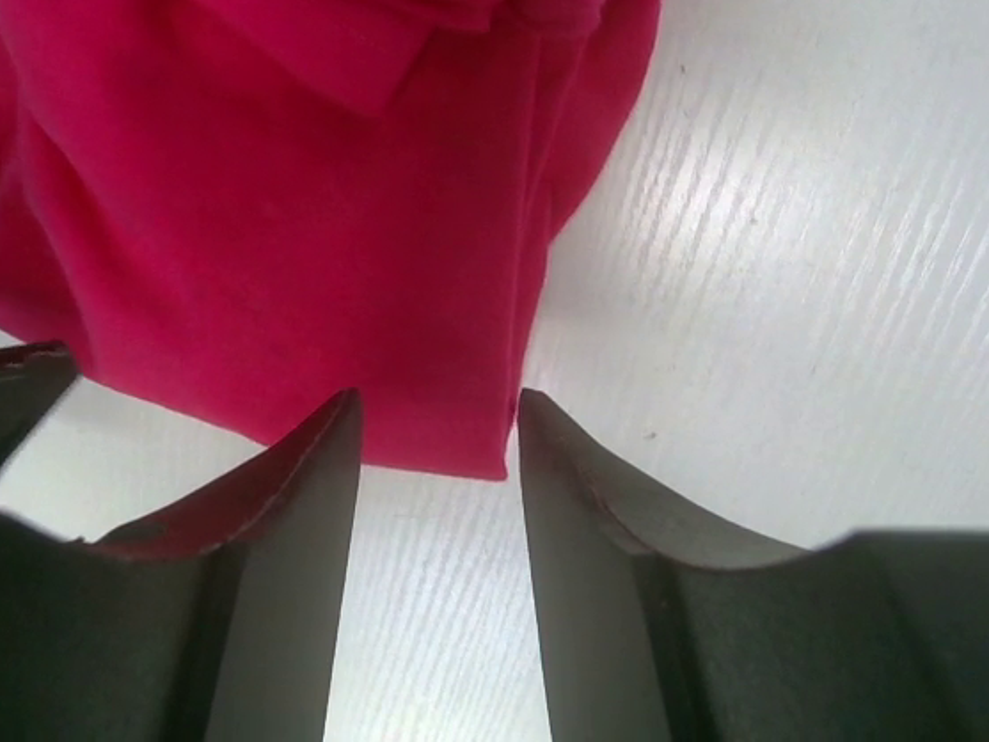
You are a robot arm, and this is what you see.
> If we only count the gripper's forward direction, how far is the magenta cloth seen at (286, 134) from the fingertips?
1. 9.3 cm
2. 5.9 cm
2
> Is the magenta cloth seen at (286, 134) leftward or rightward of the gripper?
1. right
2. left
2
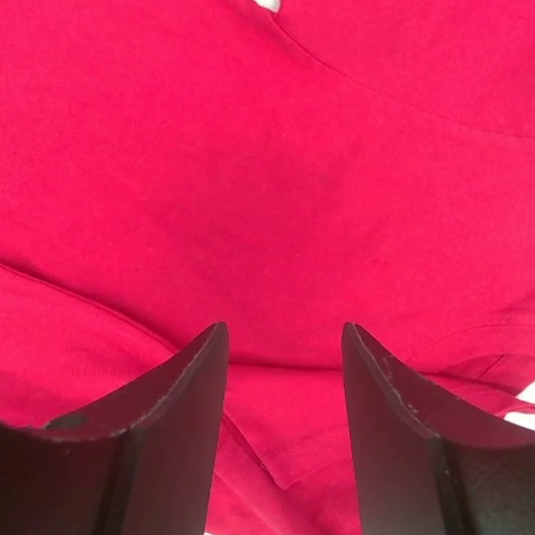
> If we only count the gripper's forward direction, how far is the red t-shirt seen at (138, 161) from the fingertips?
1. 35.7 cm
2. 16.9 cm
2
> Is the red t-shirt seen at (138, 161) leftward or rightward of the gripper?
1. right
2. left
2
